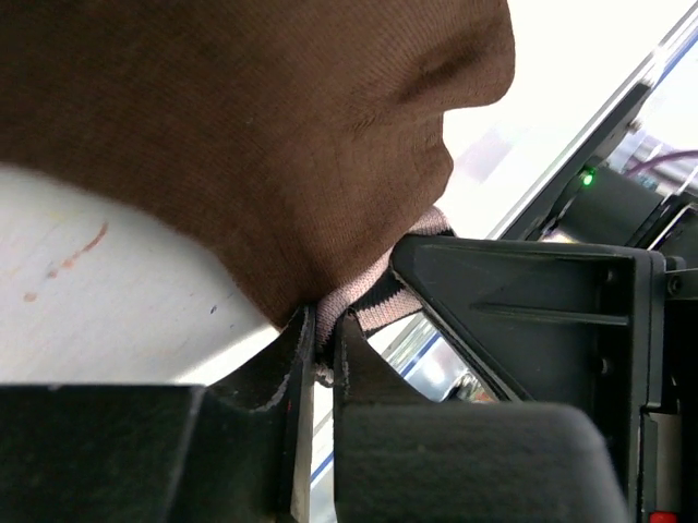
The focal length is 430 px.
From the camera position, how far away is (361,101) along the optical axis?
0.341 feet

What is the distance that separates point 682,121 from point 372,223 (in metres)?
0.623

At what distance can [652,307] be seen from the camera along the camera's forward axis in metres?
0.130

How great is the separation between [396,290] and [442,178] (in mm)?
43

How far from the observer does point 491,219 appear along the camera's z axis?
0.886ft

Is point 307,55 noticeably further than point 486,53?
No

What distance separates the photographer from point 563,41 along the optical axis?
18.0 cm

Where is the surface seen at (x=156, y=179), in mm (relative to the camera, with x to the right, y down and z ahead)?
(-35, -16, 79)

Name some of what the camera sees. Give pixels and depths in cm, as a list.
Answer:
- sock (251, 131): 8.9 cm

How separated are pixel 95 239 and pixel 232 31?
4.4cm

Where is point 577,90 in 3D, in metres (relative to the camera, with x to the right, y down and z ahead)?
(0.129, -0.098, 0.238)

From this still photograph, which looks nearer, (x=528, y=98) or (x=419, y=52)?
(x=419, y=52)

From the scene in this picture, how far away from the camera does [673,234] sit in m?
0.287

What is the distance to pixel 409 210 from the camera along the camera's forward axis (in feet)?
0.473

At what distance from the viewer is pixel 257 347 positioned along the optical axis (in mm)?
148

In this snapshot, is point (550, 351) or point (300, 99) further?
point (550, 351)

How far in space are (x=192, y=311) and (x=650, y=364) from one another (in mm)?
134

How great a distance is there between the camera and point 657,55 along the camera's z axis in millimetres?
330
